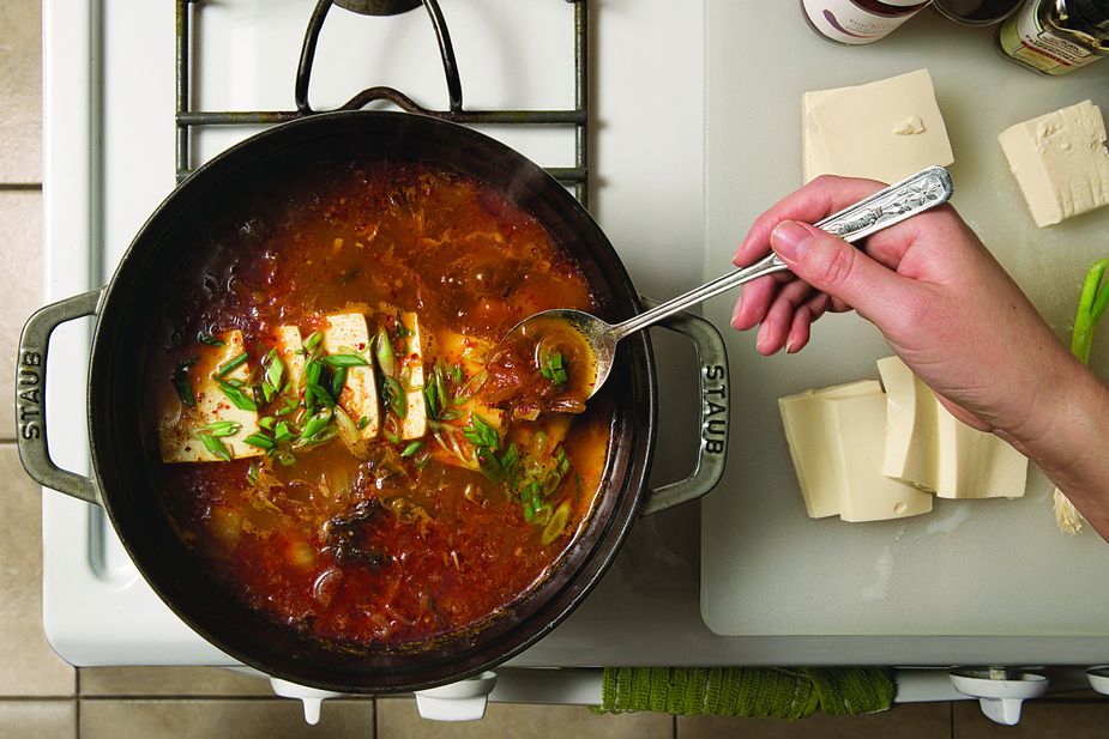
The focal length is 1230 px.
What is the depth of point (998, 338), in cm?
54.9
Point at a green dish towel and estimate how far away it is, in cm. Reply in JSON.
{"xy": [747, 691], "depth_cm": 69.0}
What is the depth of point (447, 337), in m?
0.585
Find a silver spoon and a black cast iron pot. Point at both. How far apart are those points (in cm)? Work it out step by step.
Silver spoon: at (610, 335), depth: about 56.3 cm
Black cast iron pot: at (131, 447), depth: about 57.7 cm
Offset across the image: about 22.9 cm
Depth offset = 57.7 - 56.3 = 1.4 cm
Distance = sqrt(offset across the image^2 + depth offset^2) = sqrt(22.9^2 + 1.4^2) = 22.9 cm
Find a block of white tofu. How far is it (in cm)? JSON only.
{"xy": [874, 129], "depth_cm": 62.4}
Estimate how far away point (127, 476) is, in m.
0.570
